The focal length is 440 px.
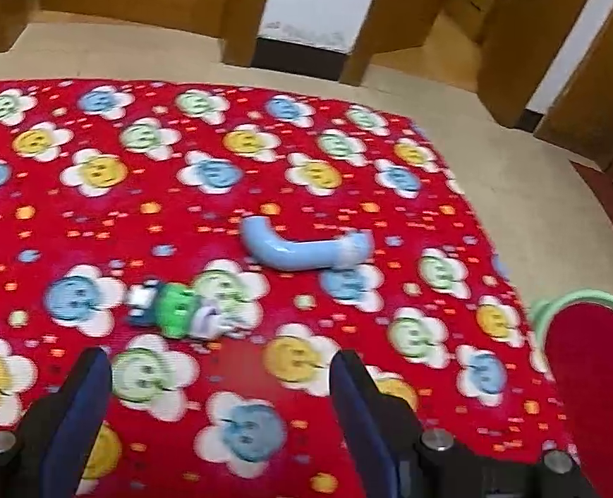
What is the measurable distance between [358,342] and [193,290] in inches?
3.52

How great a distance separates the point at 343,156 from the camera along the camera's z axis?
0.322 metres

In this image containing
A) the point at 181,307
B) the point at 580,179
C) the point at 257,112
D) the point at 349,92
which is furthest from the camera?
the point at 580,179

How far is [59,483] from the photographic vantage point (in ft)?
0.212

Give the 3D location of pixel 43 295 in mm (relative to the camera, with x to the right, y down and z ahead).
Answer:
(-124, 23, 178)

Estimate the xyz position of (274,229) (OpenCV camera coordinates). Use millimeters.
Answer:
(-18, -11, 253)

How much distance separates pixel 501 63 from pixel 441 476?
7.538ft

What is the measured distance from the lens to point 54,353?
0.536 ft

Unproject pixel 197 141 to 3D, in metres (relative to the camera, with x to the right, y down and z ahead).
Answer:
(-0.072, -0.073, 0.279)

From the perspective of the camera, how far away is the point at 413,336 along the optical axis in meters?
0.238

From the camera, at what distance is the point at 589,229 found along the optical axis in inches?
64.96

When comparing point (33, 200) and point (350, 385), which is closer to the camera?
point (350, 385)

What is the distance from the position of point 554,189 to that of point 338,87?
1079 mm

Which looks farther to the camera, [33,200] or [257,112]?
[257,112]

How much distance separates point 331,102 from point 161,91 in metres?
0.148

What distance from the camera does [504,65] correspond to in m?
1.878

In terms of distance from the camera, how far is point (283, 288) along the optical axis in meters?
0.229

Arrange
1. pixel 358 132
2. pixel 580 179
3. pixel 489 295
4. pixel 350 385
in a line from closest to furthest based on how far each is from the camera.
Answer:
pixel 350 385 < pixel 489 295 < pixel 358 132 < pixel 580 179

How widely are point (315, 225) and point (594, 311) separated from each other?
1.097 ft

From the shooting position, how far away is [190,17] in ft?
4.702

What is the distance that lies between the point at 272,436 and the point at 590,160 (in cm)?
276.3

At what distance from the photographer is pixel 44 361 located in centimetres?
16.0

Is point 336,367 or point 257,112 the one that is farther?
point 257,112
